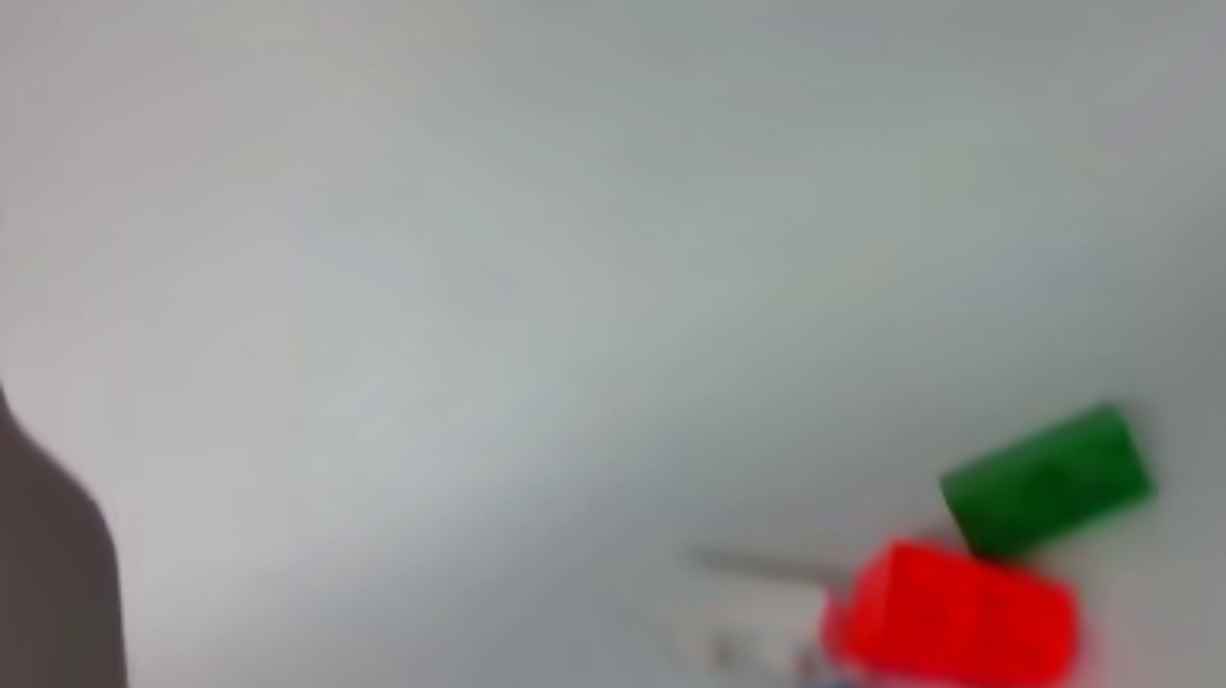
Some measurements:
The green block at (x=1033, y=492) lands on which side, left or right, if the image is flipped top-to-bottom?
Right.

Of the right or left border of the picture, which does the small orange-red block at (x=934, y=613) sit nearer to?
Right.

